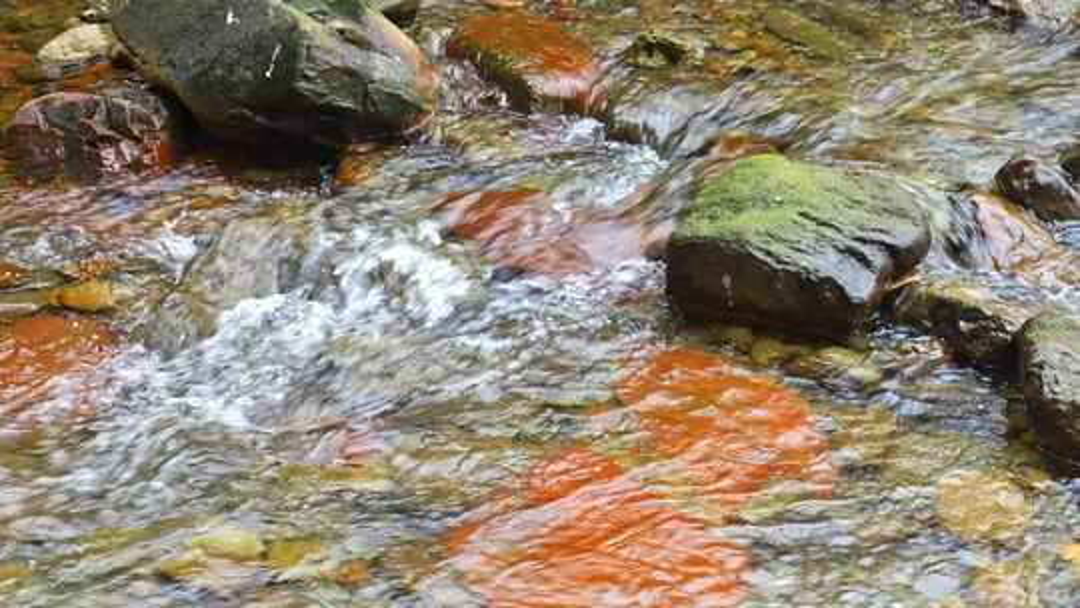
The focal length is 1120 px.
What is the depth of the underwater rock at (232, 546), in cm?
362.7
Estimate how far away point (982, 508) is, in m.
3.719
